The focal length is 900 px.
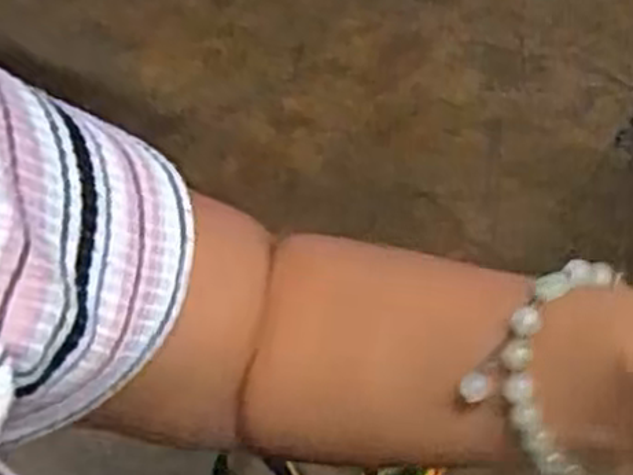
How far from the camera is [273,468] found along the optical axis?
115.6 centimetres

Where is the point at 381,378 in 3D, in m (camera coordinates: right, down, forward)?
(0.022, 0.042, 0.289)

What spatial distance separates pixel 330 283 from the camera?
1.050ft

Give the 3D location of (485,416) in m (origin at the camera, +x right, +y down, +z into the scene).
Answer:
(0.050, 0.052, 0.269)

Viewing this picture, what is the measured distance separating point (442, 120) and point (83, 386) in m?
1.313

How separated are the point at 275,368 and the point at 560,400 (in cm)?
10.4

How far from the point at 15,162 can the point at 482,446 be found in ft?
0.483

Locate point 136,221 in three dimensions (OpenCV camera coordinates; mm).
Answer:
(-45, -6, 279)

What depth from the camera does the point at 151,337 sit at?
0.282 m

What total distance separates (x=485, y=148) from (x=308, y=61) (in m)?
0.408

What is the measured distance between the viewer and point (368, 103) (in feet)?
5.301

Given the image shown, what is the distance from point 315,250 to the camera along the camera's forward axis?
340mm

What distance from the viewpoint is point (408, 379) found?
281 millimetres

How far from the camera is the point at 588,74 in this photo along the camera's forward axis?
5.085 feet

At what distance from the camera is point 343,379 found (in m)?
0.297

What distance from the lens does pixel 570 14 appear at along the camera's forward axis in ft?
5.426
